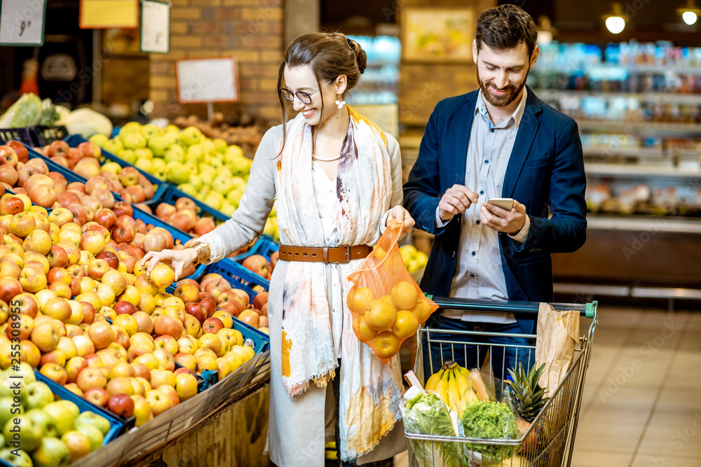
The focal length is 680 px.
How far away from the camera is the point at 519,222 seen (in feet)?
6.13

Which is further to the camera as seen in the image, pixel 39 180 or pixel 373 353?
pixel 39 180

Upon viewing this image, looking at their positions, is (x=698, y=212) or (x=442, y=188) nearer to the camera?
(x=442, y=188)

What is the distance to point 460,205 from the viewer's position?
1.87m

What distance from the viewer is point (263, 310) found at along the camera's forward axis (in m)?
2.60

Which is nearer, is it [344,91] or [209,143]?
[344,91]

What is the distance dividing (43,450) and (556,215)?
4.98ft

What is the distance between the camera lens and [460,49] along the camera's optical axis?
8195 millimetres

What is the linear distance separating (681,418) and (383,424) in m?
2.63

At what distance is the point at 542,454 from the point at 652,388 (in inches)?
125

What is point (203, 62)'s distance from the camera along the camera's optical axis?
4.71 metres

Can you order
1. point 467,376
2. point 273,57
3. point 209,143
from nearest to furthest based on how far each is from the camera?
1. point 467,376
2. point 209,143
3. point 273,57

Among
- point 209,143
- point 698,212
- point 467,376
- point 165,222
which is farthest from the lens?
point 698,212

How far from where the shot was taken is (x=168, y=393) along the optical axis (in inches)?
71.6

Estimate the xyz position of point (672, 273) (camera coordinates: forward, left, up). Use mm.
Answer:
(6176, -2924, -363)

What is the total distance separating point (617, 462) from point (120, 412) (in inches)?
105

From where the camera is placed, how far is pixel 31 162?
2750 millimetres

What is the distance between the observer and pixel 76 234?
235 cm

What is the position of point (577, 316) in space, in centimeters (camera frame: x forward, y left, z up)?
(181, -60, -22)

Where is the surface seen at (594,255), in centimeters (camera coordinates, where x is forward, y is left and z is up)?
(634, -227, -20)

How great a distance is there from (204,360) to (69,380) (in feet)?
1.39

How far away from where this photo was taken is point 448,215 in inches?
77.5

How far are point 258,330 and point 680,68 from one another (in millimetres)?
5854
